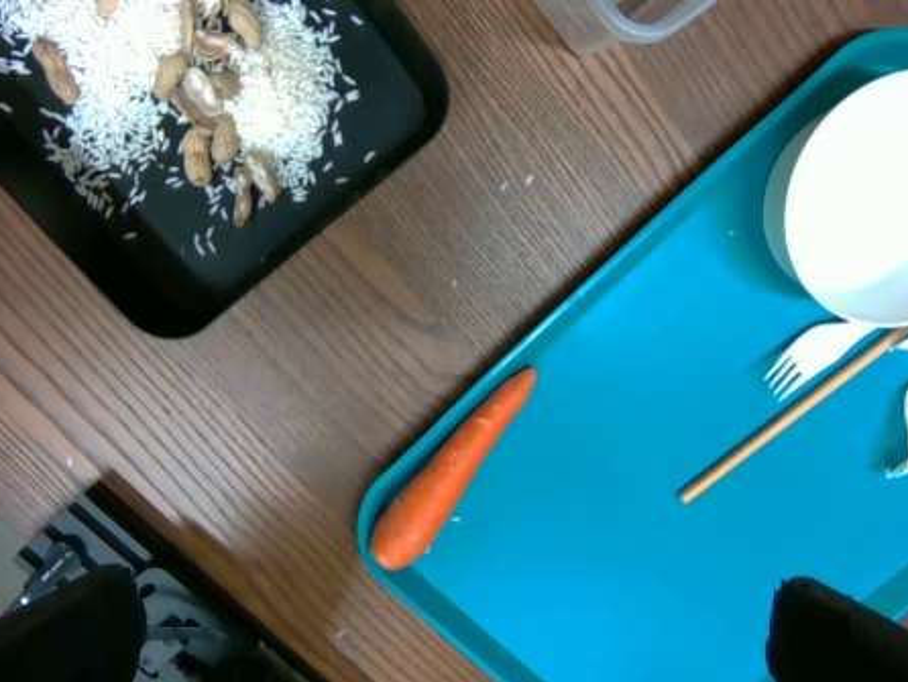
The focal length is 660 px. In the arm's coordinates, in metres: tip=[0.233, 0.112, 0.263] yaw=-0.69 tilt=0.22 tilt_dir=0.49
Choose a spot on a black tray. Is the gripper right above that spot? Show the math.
Black tray: at (174, 286)
Going straight down, the gripper lands at: (415, 305)
Offset right in the image: about -0.125 m
Offset up in the image: about 0.011 m
Image right, in the arm's axes = (cos(yaw), sin(yaw)) = (cos(-0.69), sin(-0.69)) = (0.771, -0.637)
Image up, in the arm's axes = (-sin(yaw), cos(yaw)) = (0.637, 0.771)
Move = offset right * image right + offset up * image up = -0.125 * (0.771, -0.637) + 0.011 * (0.637, 0.771) = (-0.089, 0.088) m
Goal = tip + move = (0.233, 0.112) + (-0.089, 0.088) = (0.144, 0.200) m
Length of the move = sqrt((-0.089)^2 + 0.088^2) = 0.125 m
Lined up (within 0.02 m)? 0.125 >= 0.02, so no
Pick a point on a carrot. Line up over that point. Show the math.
Carrot: at (412, 520)
Going straight down, the gripper lands at: (415, 305)
Offset right in the image: about -0.002 m
Offset up in the image: about -0.113 m
Image right, in the arm's axes = (cos(yaw), sin(yaw)) = (cos(-0.69), sin(-0.69)) = (0.771, -0.637)
Image up, in the arm's axes = (-sin(yaw), cos(yaw)) = (0.637, 0.771)
Move = offset right * image right + offset up * image up = -0.002 * (0.771, -0.637) + (-0.113) * (0.637, 0.771) = (-0.074, -0.086) m
Goal = tip + move = (0.233, 0.112) + (-0.074, -0.086) = (0.159, 0.026) m
Length of the move = sqrt((-0.074)^2 + (-0.086)^2) = 0.113 m
Lined up before moving (within 0.02 m)? 0.113 >= 0.02, so no
